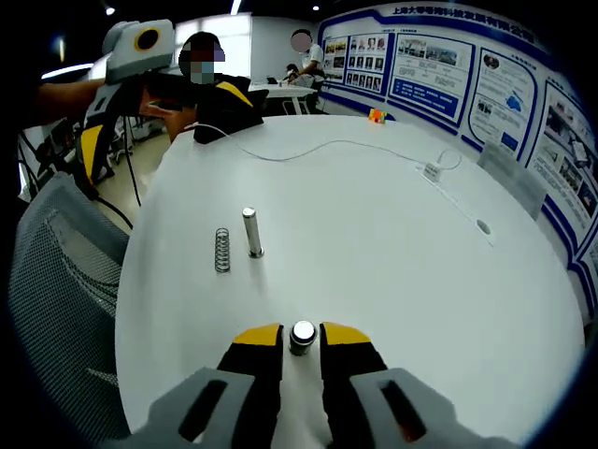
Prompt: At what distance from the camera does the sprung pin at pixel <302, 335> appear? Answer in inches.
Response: 4.4 inches.

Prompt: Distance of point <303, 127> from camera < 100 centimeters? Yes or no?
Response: Yes.

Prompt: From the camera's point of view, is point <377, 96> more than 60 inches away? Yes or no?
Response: Yes.

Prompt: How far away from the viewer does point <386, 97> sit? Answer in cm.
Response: 214.6 centimeters.

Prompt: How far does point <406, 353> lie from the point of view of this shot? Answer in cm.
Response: 13.4 centimeters.

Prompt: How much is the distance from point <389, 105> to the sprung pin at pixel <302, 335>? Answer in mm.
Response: 3028 millimeters.

